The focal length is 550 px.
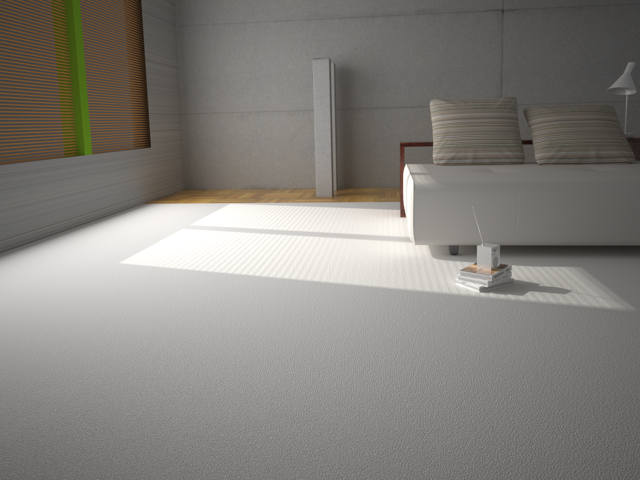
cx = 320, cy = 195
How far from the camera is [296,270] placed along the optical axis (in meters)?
3.52

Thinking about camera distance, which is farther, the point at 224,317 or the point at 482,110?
the point at 482,110

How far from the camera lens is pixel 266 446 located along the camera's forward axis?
161 cm

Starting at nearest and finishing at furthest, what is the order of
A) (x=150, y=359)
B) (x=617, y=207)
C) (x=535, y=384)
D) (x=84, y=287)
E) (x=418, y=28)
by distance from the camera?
(x=535, y=384) → (x=150, y=359) → (x=84, y=287) → (x=617, y=207) → (x=418, y=28)

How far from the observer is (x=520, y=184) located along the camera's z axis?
11.9ft

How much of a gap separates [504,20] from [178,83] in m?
4.51

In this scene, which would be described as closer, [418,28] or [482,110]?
[482,110]

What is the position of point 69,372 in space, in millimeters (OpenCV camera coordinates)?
(-968, 682, 2137)

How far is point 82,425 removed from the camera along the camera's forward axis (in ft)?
5.74

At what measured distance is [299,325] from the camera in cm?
256

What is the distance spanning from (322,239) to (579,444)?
294cm

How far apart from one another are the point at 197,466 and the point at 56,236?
12.6ft

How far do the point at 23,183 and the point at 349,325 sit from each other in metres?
3.27

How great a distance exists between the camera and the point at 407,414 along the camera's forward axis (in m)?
1.77

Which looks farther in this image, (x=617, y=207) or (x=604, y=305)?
(x=617, y=207)

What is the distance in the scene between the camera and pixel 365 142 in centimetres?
765

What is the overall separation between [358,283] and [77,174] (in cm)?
335

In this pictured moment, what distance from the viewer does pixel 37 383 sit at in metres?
2.05

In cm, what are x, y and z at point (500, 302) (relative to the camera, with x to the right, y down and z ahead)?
(92, 54, 282)

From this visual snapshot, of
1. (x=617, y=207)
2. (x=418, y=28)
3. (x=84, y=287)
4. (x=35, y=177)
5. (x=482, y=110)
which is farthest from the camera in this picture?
(x=418, y=28)

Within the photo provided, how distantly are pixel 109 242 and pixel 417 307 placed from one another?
2801 mm

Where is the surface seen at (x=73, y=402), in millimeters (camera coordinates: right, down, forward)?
(-849, 711, 1902)

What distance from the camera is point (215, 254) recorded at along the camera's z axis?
4.02 m
